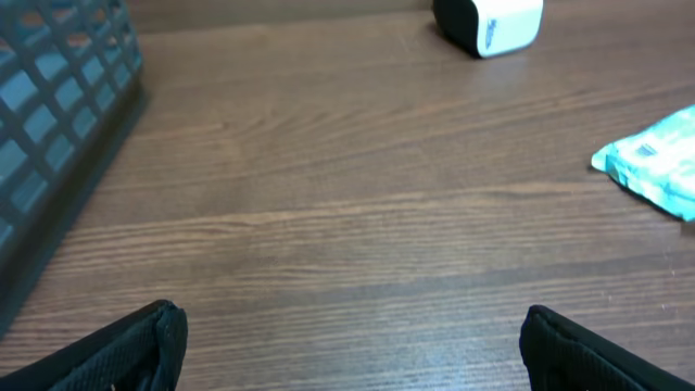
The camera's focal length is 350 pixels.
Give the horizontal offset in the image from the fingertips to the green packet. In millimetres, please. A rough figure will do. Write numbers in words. right by two hundred seventeen millimetres
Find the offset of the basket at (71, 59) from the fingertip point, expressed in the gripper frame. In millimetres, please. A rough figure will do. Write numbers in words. left by one hundred ninety-four millimetres, up by fifty-one millimetres, forward by one hundred ninety millimetres
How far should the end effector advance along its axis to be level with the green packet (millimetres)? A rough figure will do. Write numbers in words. one hundred sixty-nine millimetres
